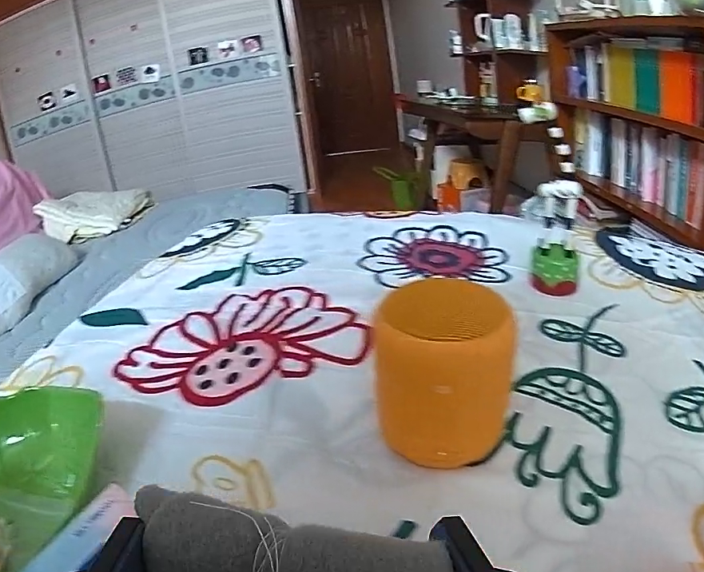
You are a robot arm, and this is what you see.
Camera-wise, the spot at pixel [161, 567] or the spot at pixel [355, 73], which is closer?
Answer: the spot at pixel [161, 567]
Need to know if the spot at pixel [237, 393] is further from the camera than the spot at pixel [366, 466]. Yes or no?
Answer: yes
What's the camera's distance to the spot at pixel [25, 148]?
Answer: 124.3 inches or so.
Distance from camera: which is greater, the spot at pixel [176, 479] or the spot at pixel [171, 47]?
Answer: I'd go with the spot at pixel [171, 47].
Estimate how far the spot at pixel [237, 393] lies from the spot at pixel [25, 148] in the physical scene.
Answer: Just about 154.7 inches.
Measure the spot at pixel [355, 73] to the spot at pixel [161, 567], straight line.
Answer: I get 218.5 inches.
